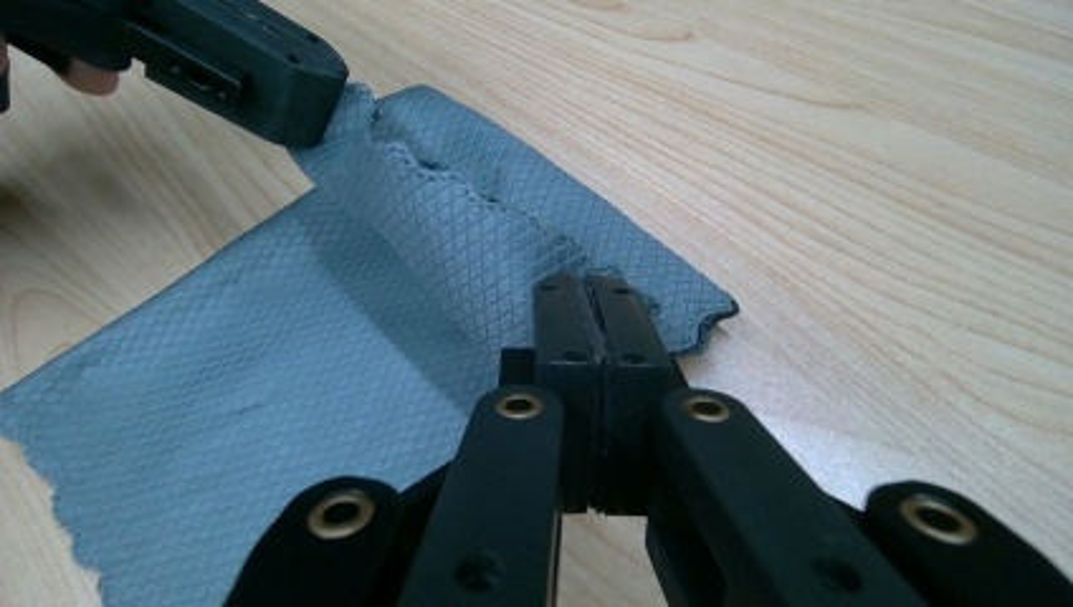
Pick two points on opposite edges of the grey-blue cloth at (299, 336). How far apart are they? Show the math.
Physical size ≈ 15.9 cm
Edges: (43, 473), (582, 187)
Size in pixels = √((582 − 43)² + (473 − 187)²) = 610 px
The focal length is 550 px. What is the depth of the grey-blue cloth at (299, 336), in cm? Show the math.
Distance from the camera = focal length × physical size ÷ size in pixels = 550 × 15.9 ÷ 610 = 14.3 cm
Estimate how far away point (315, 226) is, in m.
0.169
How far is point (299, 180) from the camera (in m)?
0.186
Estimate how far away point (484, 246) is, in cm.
10.8
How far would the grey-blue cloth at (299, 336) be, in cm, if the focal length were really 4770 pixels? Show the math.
Distance from the camera = focal length × physical size ÷ size in pixels = 4770 × 15.9 ÷ 610 = 124.3 cm
